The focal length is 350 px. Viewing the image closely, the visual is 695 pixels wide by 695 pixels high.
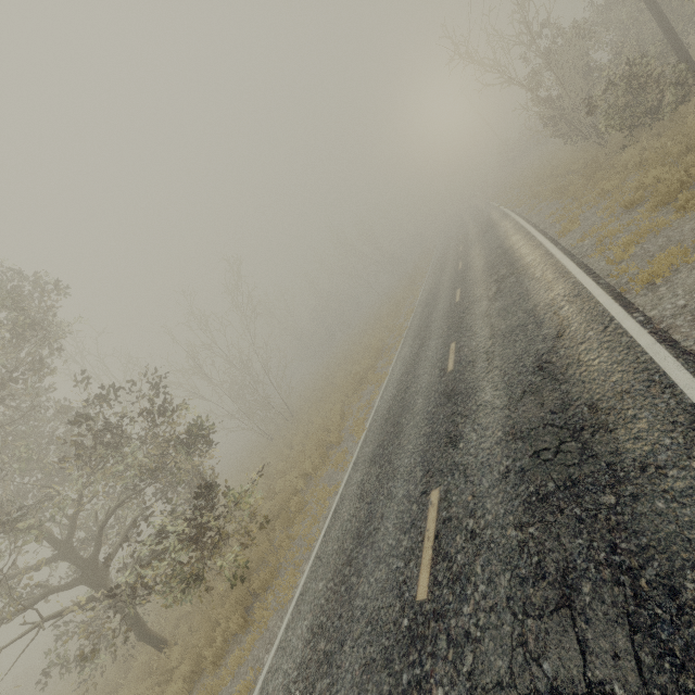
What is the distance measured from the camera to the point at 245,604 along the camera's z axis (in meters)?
8.55

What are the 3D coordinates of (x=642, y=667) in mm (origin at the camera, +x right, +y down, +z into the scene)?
(2119, 2299, 2498)

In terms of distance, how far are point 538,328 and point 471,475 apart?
381 centimetres

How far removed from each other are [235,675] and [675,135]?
17.0 meters

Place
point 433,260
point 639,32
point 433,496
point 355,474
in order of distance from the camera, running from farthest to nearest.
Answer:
point 433,260, point 639,32, point 355,474, point 433,496

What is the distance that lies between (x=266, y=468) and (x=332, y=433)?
6790 mm

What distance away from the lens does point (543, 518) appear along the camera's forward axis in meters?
3.96

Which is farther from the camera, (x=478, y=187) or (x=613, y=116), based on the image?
(x=478, y=187)

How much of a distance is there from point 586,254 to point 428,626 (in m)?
9.01

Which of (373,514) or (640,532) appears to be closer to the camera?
(640,532)

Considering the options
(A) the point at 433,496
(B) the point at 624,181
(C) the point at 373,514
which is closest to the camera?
(A) the point at 433,496

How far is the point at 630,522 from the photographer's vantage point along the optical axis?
3.27 meters

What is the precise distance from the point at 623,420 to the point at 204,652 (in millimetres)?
9448

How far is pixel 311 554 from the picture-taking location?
808cm

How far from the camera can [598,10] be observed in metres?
18.0

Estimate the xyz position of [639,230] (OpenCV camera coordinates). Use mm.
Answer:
(6555, -2625, 7812)

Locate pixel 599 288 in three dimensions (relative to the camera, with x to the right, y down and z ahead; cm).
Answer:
(505, -118, 695)

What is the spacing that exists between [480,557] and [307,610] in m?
3.74

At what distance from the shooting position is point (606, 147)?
14.5 meters

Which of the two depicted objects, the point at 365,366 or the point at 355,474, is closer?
the point at 355,474

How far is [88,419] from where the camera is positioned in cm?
808

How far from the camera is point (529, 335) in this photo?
296 inches
